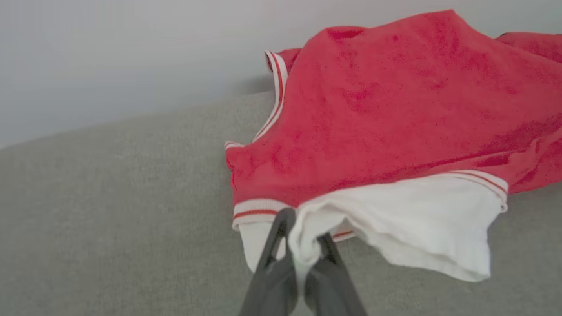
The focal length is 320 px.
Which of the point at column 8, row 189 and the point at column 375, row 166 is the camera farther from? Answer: point at column 8, row 189
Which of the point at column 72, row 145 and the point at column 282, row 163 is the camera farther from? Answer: point at column 72, row 145
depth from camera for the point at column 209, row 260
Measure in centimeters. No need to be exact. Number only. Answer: 21
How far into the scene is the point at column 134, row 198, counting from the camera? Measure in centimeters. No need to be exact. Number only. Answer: 24
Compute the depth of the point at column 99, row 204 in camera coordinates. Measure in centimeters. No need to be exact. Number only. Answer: 24
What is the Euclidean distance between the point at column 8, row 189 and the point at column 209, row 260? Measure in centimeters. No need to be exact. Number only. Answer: 18
